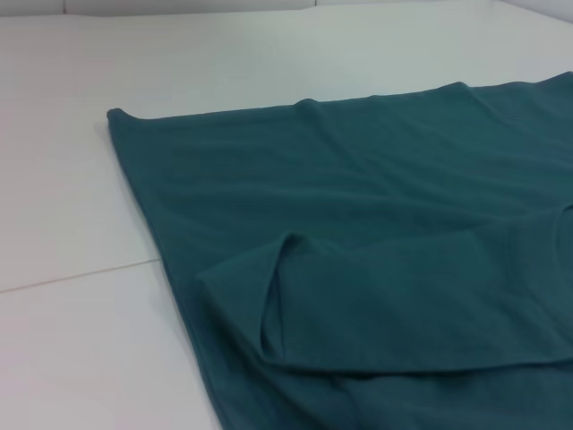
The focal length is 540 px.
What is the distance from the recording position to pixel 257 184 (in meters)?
0.397

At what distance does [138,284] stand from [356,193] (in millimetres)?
172

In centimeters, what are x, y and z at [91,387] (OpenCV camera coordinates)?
(-8.4, 7.5, 24.5)

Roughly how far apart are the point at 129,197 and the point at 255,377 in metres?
0.180

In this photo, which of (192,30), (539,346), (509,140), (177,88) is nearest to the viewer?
(539,346)

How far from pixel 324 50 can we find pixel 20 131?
391 mm

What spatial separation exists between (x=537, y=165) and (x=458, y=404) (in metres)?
0.273

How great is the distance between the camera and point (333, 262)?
0.326 meters

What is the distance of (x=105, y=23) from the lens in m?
0.746

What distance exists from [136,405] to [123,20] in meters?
0.659

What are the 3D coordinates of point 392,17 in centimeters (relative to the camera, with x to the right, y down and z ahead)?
(17.7, -31.9, 87.2)

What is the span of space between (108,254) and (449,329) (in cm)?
19.6

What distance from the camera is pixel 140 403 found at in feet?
0.786

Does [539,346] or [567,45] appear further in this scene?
[567,45]

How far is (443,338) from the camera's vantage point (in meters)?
0.279

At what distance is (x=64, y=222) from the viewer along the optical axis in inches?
13.70

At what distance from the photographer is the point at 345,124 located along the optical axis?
49.7cm

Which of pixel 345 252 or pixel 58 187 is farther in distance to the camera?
pixel 58 187

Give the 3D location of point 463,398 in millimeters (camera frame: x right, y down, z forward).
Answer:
(82, 81, 248)

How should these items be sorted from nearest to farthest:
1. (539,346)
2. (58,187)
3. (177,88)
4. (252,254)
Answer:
1. (539,346)
2. (252,254)
3. (58,187)
4. (177,88)

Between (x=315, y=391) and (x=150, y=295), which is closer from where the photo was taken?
(x=315, y=391)

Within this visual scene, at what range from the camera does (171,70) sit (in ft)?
1.974

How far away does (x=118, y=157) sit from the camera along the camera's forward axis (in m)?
0.422
